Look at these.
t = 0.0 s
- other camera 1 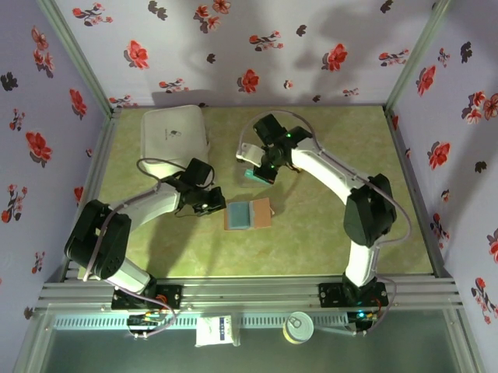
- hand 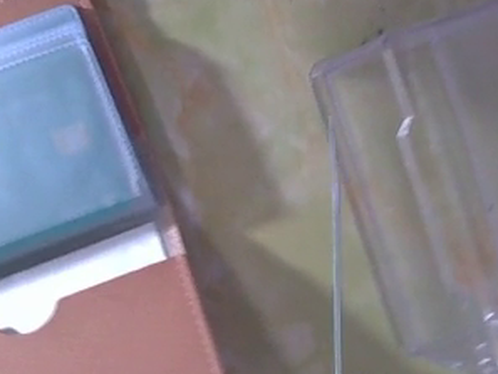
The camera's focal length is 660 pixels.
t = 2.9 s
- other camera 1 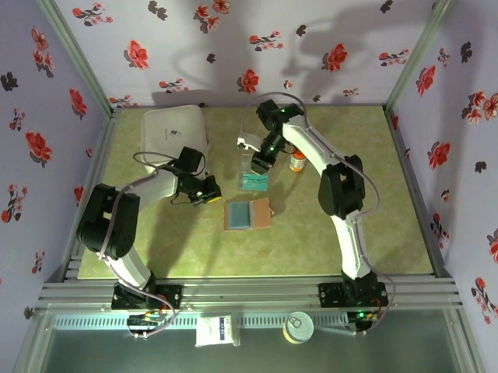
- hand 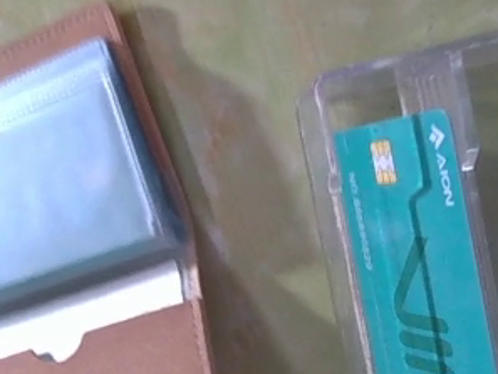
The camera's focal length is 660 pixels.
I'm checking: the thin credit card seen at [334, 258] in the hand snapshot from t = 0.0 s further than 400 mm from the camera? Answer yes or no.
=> no
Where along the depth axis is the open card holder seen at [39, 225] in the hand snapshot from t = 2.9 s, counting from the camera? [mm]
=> 219 mm
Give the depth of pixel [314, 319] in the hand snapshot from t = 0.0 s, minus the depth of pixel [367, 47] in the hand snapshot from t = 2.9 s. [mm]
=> 38 mm
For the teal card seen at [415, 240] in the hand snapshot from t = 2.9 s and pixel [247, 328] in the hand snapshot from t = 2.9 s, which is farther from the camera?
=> pixel [247, 328] in the hand snapshot from t = 2.9 s
